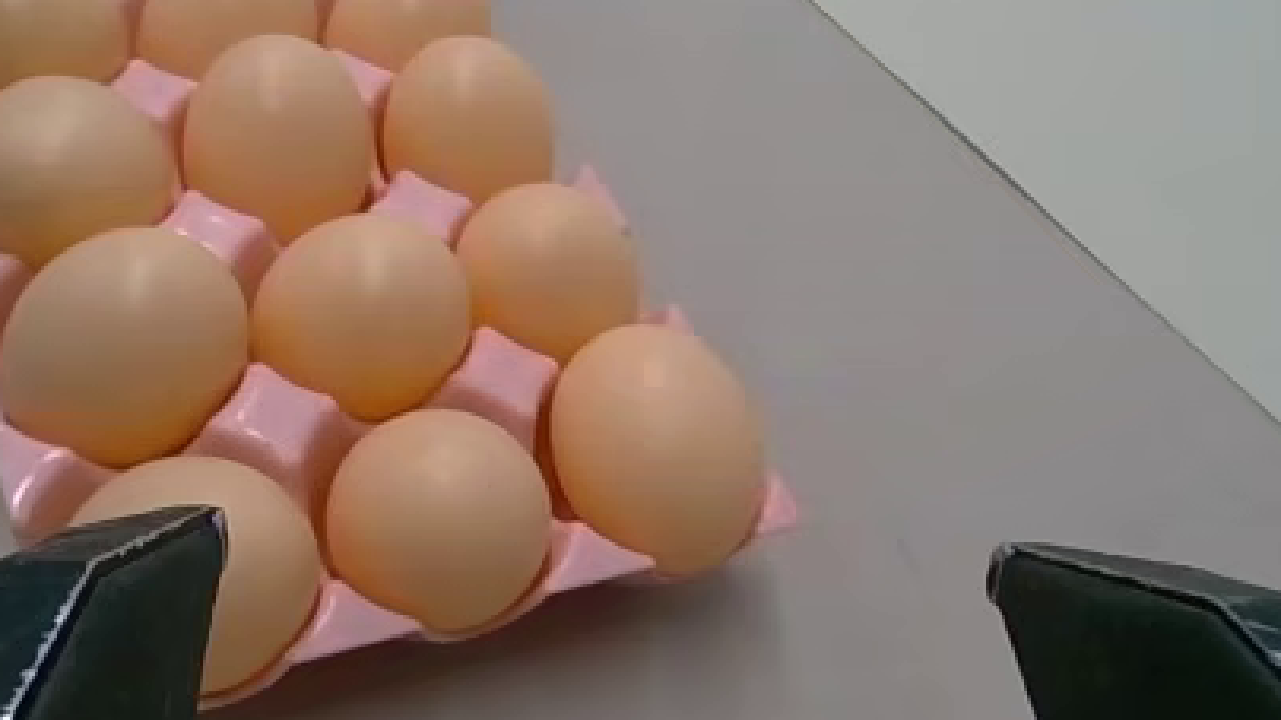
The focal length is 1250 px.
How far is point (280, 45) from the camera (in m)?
0.264
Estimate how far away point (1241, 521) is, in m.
0.284
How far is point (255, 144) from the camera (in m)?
0.255
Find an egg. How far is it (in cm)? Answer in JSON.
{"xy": [439, 502], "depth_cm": 20.5}
